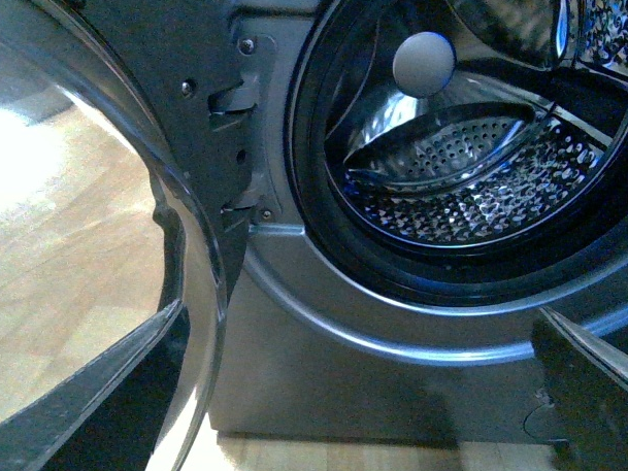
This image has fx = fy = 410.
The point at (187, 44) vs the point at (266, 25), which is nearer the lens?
the point at (187, 44)

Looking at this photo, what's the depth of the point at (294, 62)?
~307 mm

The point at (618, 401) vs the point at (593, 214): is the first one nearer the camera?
yes

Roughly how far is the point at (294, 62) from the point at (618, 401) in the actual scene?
~291 mm

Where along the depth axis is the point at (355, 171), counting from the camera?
~830 mm

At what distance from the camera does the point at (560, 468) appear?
~571 mm

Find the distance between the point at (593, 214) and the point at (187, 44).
~416 mm

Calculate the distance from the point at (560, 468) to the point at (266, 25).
~675 mm

